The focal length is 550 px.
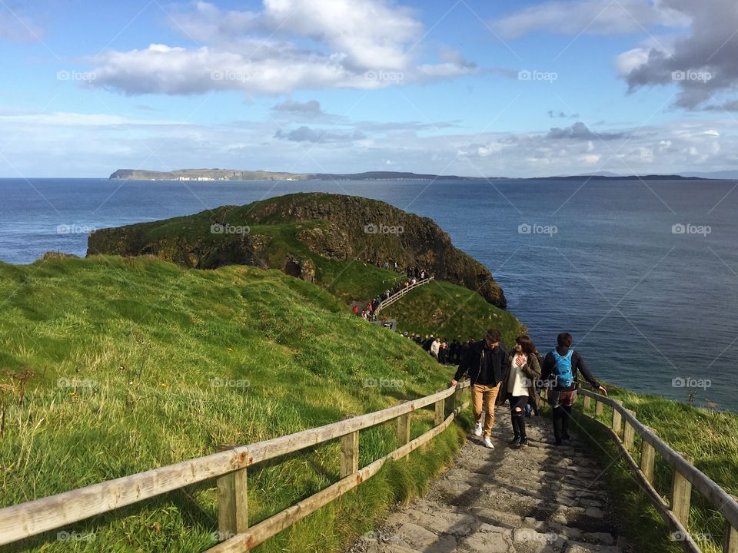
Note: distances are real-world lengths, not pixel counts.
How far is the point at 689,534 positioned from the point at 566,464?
5.50 m

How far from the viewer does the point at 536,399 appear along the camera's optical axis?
45.1ft

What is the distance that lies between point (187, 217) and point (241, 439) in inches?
3052

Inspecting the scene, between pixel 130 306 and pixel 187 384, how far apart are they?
6617 mm

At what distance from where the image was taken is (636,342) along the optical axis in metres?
55.4

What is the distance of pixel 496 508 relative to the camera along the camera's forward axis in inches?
287

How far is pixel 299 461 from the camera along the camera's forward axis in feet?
19.6

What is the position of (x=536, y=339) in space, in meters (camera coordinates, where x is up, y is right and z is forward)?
(-6.65, 17.82, 58.25)

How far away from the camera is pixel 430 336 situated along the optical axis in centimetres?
4556

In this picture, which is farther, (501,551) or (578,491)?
(578,491)

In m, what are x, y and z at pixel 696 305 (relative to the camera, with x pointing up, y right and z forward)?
(-3.70, 42.01, 70.50)

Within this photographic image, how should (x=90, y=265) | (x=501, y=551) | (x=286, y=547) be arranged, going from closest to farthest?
(x=286, y=547) < (x=501, y=551) < (x=90, y=265)

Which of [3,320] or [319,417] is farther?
[3,320]

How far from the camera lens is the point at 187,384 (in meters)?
8.91

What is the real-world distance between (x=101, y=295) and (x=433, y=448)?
440 inches

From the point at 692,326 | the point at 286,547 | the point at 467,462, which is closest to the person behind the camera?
the point at 286,547

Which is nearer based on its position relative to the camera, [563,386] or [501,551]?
[501,551]

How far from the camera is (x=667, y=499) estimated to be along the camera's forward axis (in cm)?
663

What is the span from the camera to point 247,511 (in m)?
4.30

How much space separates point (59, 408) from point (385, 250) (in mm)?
72932

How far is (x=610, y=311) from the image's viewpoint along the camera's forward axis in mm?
68312

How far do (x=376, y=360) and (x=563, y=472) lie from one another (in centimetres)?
961

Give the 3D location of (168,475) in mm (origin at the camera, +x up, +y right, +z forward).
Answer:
(-1315, -1320, 3617)
